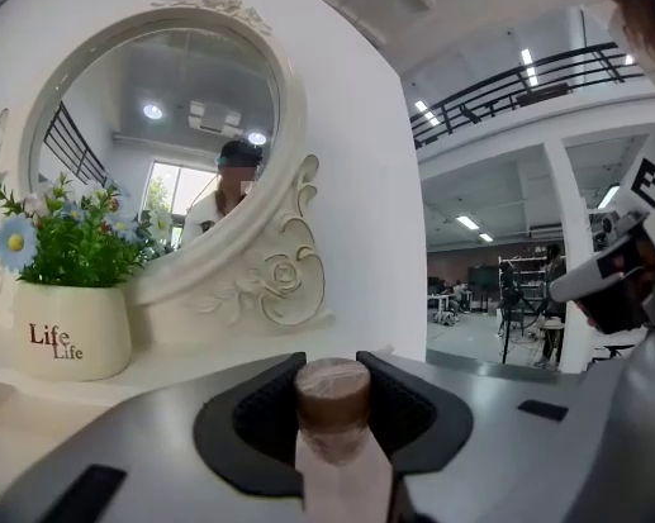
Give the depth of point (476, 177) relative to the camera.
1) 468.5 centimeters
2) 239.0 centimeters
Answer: 2
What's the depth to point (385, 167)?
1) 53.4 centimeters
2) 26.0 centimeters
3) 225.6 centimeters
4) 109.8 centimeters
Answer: 1
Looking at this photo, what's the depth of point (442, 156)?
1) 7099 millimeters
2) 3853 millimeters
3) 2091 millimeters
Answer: 3
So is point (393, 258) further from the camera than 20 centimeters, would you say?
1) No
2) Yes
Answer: 2
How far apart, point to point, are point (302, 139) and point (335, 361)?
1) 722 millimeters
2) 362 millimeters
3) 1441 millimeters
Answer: 2
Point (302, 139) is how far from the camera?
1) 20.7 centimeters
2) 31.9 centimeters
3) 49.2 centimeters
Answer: 2
